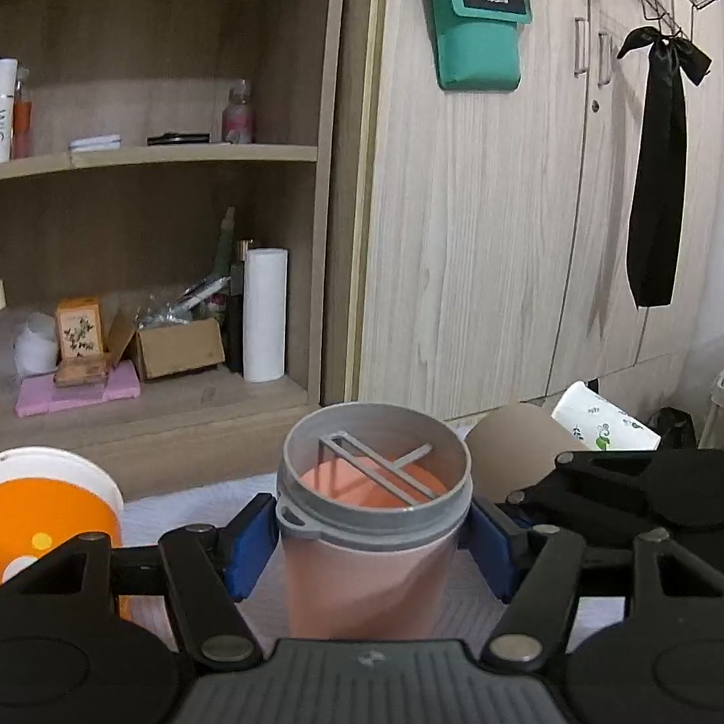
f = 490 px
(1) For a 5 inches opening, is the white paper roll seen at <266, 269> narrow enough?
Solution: yep
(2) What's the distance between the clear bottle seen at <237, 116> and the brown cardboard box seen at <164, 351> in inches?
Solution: Just about 14.8 inches.
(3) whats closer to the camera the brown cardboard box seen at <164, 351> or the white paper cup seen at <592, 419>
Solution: That would be the white paper cup.
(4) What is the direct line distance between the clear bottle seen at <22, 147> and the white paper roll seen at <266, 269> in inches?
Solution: It's about 13.8 inches.
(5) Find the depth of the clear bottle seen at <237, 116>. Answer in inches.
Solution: 25.5 inches.
